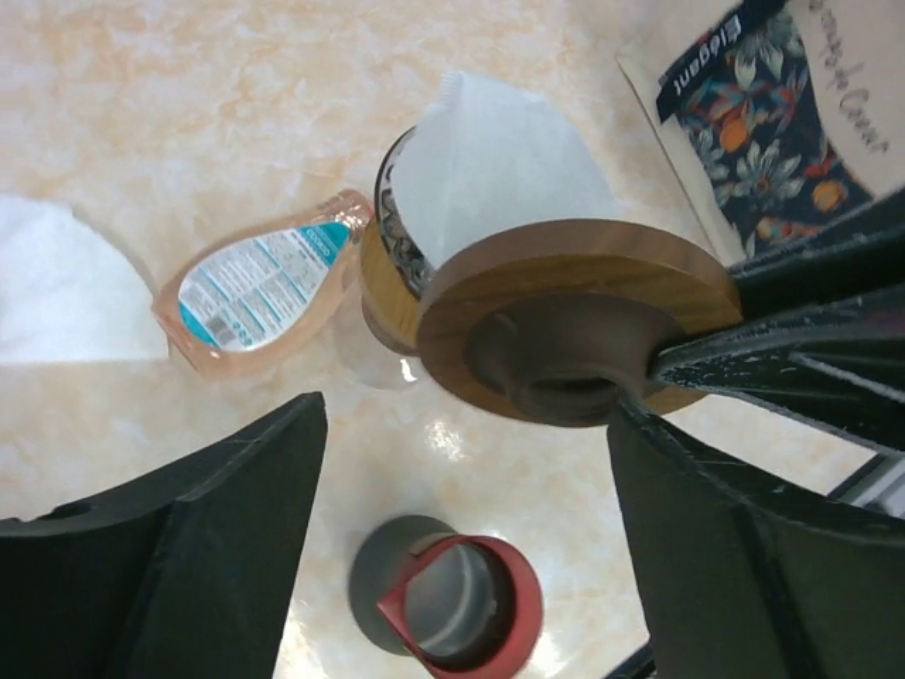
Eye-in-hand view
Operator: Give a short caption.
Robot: A dark gripper reaches over a pale surface toward a round wooden piece with white paper in it.
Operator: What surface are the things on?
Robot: A cream, marble-patterned surface
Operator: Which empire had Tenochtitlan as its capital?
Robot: The Aztec Empire
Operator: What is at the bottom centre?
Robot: It is a grey metal cup or container with a red rim.
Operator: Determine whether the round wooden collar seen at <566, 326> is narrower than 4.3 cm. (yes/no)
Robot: No
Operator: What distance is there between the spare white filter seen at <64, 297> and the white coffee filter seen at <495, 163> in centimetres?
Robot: 29.8 cm
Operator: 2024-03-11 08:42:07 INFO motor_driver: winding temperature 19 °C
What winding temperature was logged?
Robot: 19 °C
